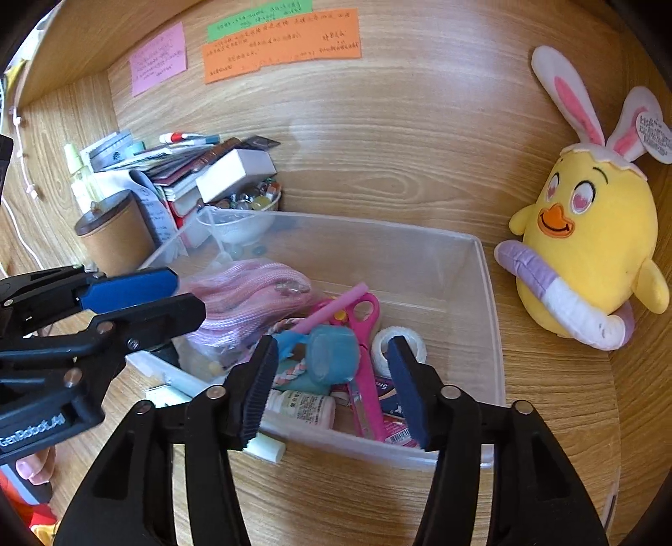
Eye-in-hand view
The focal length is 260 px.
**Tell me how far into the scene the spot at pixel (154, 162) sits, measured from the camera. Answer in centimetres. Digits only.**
21.2

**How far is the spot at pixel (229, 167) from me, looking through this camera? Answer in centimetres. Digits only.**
24.7

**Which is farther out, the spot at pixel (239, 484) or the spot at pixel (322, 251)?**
spot at pixel (322, 251)

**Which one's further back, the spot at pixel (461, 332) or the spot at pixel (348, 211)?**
spot at pixel (348, 211)

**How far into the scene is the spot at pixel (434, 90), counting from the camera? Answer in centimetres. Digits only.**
19.4

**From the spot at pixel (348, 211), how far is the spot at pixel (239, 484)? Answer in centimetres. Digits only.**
30.7

